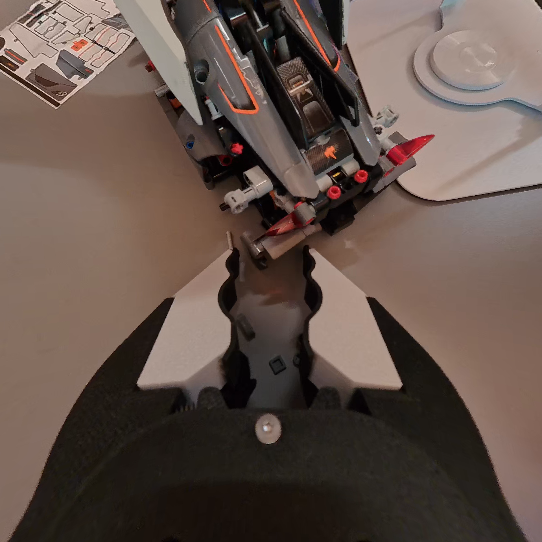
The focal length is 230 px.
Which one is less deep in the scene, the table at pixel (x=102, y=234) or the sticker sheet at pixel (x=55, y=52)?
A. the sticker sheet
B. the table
B.
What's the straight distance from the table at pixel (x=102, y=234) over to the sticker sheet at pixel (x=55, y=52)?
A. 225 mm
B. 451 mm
A.
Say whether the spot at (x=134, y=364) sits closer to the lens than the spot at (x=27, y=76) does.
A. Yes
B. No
A.
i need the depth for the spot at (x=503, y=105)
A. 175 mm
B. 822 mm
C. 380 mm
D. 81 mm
A.
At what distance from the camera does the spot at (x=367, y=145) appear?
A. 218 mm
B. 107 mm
B.
